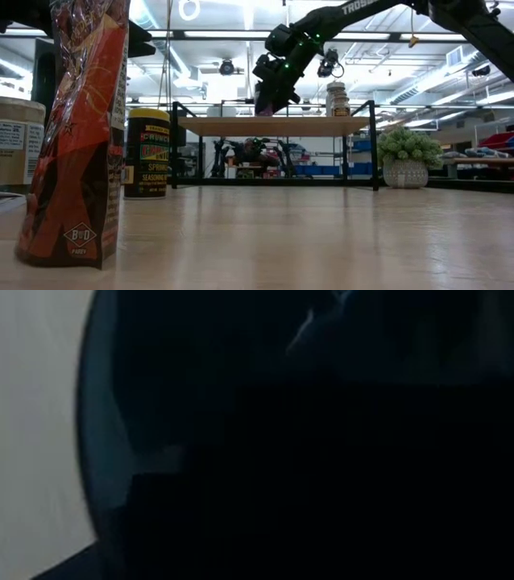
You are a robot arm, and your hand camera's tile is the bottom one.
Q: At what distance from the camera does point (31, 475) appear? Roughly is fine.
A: 16 centimeters
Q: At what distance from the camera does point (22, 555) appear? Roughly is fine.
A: 16 centimeters
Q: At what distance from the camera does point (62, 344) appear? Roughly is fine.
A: 17 centimeters
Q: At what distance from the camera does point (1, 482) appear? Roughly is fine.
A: 16 centimeters
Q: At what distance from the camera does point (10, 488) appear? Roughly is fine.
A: 16 centimeters
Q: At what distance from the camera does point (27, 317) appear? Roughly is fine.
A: 17 centimeters
